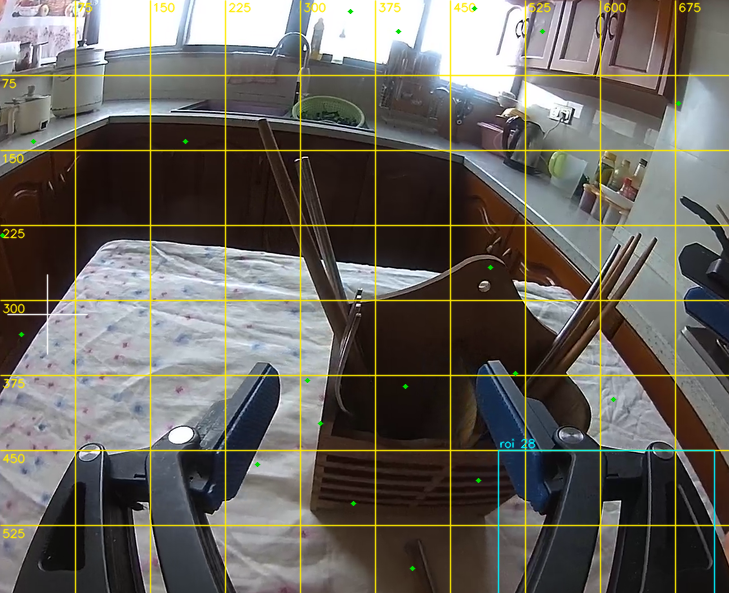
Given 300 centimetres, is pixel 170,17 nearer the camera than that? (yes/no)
yes

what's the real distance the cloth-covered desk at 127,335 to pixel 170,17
202.5 centimetres

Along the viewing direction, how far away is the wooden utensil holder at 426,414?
20.6 centimetres

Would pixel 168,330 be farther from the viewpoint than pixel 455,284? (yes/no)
yes

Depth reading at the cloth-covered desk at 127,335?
29.5 centimetres

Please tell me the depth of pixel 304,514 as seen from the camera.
21.0 centimetres

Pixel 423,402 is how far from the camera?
20.7 centimetres

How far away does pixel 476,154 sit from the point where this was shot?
133.1 centimetres

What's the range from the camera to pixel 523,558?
19.4 centimetres

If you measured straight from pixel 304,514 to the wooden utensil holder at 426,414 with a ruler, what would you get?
11.6 centimetres

